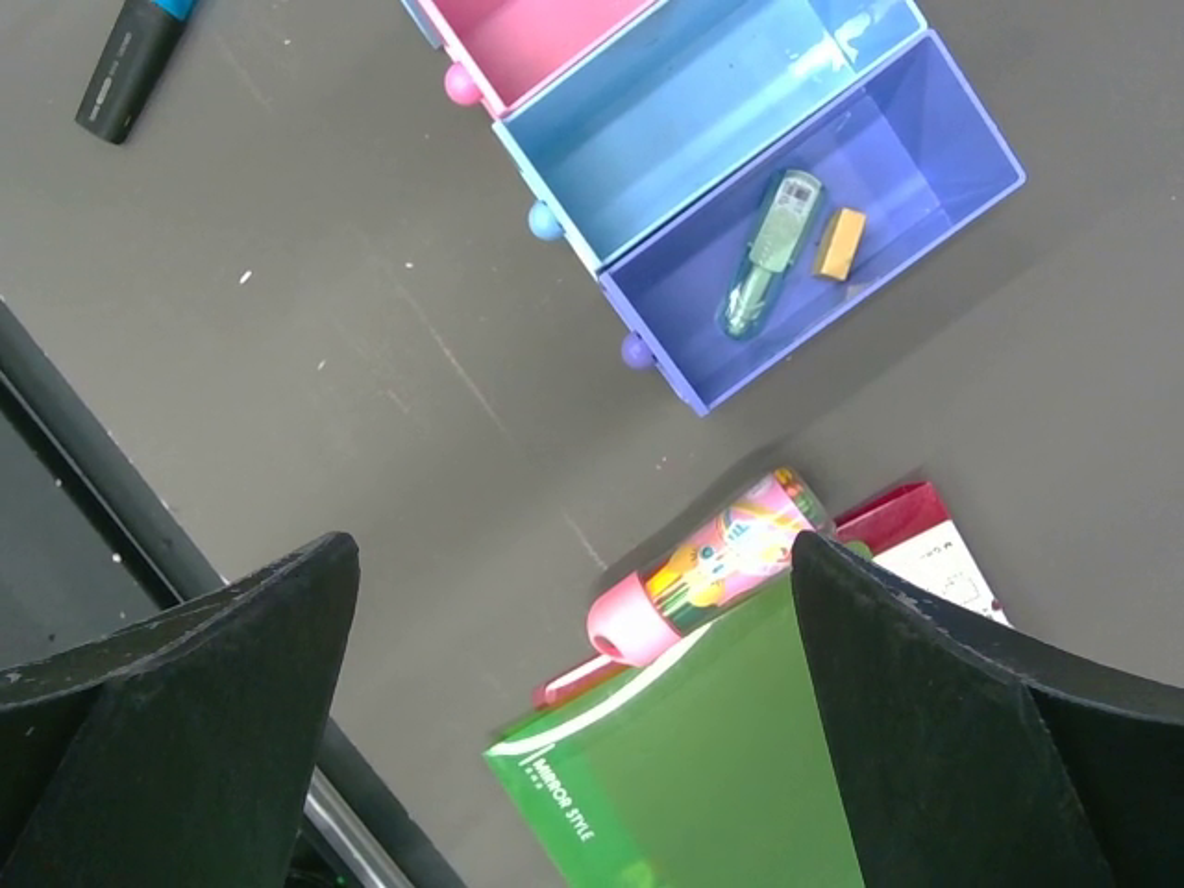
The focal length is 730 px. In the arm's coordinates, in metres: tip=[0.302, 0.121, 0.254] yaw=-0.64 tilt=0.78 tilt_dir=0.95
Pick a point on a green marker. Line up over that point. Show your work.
Green marker: pixel (796, 198)
Spot straight below the gripper: (589, 446)
Offset right in the image ≈ 0.100 m
Offset up in the image ≈ 0.123 m
Image right, in the arm's axes = (cos(yaw), sin(yaw)) = (cos(-0.64), sin(-0.64)) = (0.802, -0.597)
Image up, in the arm's axes = (-sin(yaw), cos(yaw)) = (0.597, 0.802)
Move = offset right · image right + offset up · image up = 0.100 · (0.802, -0.597) + 0.123 · (0.597, 0.802) = (0.154, 0.039) m
Target = tip + move = (0.302, 0.121) + (0.154, 0.039) = (0.456, 0.160) m
Distance to move = √(0.154² + 0.039²) = 0.159 m
Lined up already (within 0.02 m)? 0.159 ≥ 0.02, so no
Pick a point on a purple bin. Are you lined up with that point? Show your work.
Purple bin: pixel (907, 148)
Spot straight below the gripper: (589, 446)
Offset right in the image ≈ 0.159 m
Offset up in the image ≈ 0.152 m
Image right, in the arm's axes = (cos(yaw), sin(yaw)) = (cos(-0.64), sin(-0.64)) = (0.802, -0.597)
Image up, in the arm's axes = (-sin(yaw), cos(yaw)) = (0.597, 0.802)
Move = offset right · image right + offset up · image up = 0.159 · (0.802, -0.597) + 0.152 · (0.597, 0.802) = (0.218, 0.027) m
Target = tip + move = (0.302, 0.121) + (0.218, 0.027) = (0.520, 0.148) m
Distance to move = √(0.218² + 0.027²) = 0.220 m
Lined up (within 0.02 m)? 0.220 ≥ 0.02, so no
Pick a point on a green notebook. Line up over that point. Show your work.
Green notebook: pixel (685, 776)
Spot straight below the gripper: (589, 446)
Offset right in the image ≈ 0.055 m
Offset up in the image ≈ -0.183 m
Image right, in the arm's axes = (cos(yaw), sin(yaw)) = (cos(-0.64), sin(-0.64)) = (0.802, -0.597)
Image up, in the arm's axes = (-sin(yaw), cos(yaw)) = (0.597, 0.802)
Move = offset right · image right + offset up · image up = 0.055 · (0.802, -0.597) + (-0.183) · (0.597, 0.802) = (-0.065, -0.180) m
Target = tip + move = (0.302, 0.121) + (-0.065, -0.180) = (0.237, -0.059) m
Distance to move = √((-0.065)² + (-0.180)²) = 0.191 m
Lined up already (within 0.02 m)? 0.191 ≥ 0.02, so no
